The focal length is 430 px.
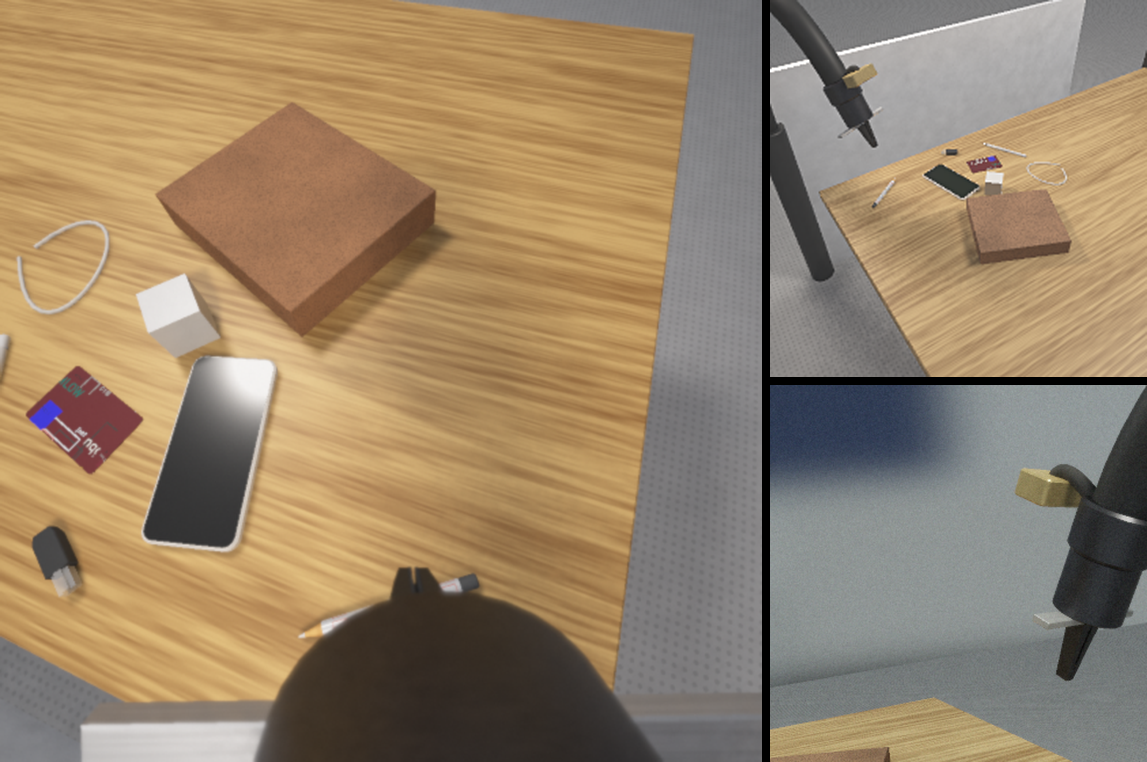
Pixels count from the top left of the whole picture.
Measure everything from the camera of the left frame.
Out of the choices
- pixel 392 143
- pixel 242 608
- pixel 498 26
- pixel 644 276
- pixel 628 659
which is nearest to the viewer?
pixel 242 608

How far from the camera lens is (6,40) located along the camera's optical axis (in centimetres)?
59.0

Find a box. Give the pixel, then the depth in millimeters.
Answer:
[299,214], 365 millimeters

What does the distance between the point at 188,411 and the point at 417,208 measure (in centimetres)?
24.6

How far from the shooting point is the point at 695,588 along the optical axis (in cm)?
84.3

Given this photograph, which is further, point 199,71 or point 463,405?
point 199,71

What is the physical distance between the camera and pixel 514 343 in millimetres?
344

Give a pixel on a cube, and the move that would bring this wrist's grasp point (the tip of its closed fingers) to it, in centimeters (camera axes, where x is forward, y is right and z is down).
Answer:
(177, 316), offset (19.1, -16.4, -11.4)

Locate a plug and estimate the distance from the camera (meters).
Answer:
(56, 559), 0.287 meters

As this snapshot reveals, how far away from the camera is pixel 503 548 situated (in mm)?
282

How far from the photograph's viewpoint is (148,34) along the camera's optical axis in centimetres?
57.1

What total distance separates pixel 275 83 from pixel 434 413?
1.469 feet

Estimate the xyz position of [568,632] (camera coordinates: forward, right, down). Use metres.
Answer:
(0.260, 0.113, 0.151)

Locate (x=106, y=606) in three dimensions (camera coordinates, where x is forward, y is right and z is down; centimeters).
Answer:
(28.3, -18.0, 14.7)

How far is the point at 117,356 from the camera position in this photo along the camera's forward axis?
1.195 ft

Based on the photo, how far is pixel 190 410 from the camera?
1.080 feet

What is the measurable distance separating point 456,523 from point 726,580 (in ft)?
2.904

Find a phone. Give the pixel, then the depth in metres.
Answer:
(213, 454), 0.313 metres

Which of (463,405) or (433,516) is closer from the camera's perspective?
(433,516)

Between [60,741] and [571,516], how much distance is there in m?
1.042

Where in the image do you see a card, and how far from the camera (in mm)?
(85, 419), 340 mm

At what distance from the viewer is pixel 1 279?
0.409m
